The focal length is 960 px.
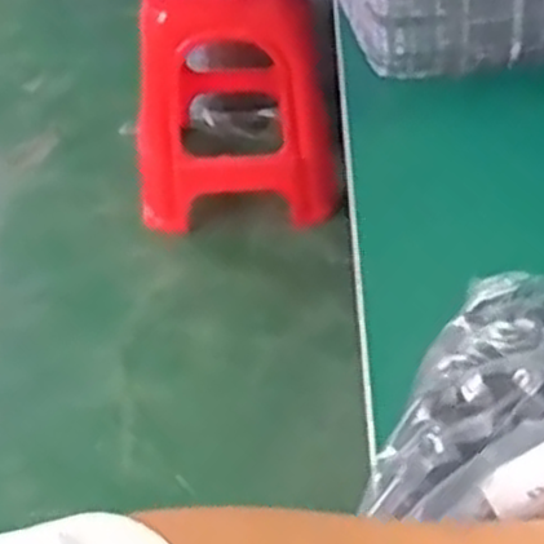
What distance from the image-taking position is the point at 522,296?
22.40 inches

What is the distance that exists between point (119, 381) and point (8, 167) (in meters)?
0.75

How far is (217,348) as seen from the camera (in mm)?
1658

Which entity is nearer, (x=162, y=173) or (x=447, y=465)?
(x=447, y=465)

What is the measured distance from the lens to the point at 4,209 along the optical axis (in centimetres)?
190.2

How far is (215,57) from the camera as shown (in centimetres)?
200.6

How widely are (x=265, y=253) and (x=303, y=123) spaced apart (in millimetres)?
236

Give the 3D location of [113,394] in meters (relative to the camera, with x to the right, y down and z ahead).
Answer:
(-0.232, 0.179, 1.423)

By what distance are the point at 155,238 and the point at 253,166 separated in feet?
0.74

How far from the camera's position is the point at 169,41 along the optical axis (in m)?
1.63

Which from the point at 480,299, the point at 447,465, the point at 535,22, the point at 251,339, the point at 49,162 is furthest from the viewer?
the point at 49,162

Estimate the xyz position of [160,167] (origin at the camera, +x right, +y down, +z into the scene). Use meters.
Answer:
(-0.199, -0.189, 1.745)

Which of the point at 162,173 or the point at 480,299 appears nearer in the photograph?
the point at 480,299

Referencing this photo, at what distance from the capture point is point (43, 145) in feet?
6.60

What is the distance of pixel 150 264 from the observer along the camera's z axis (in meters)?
1.76

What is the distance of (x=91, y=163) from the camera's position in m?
1.98

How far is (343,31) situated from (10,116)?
1.56m

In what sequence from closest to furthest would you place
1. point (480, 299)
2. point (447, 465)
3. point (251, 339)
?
1. point (447, 465)
2. point (480, 299)
3. point (251, 339)

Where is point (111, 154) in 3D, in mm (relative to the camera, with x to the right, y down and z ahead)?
(-328, -242, 1995)

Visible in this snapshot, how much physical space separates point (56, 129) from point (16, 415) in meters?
0.77

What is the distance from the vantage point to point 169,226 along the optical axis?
177.4 centimetres

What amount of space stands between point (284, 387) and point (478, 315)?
2.495 ft

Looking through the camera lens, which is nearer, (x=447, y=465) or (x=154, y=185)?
(x=447, y=465)
